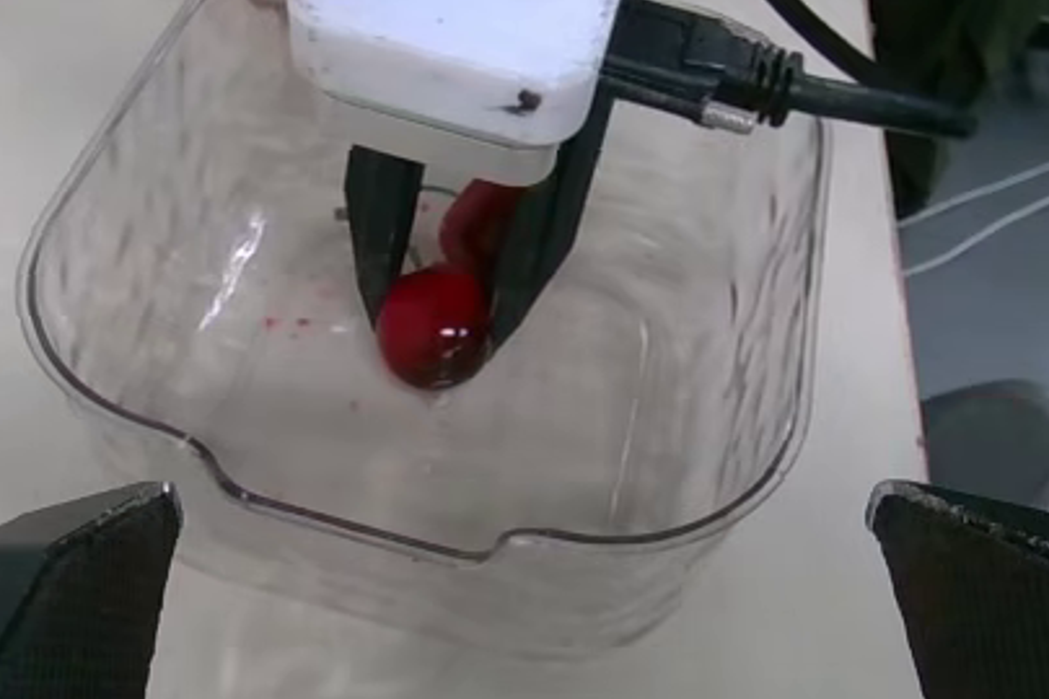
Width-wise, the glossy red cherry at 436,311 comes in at 1.1 inches.
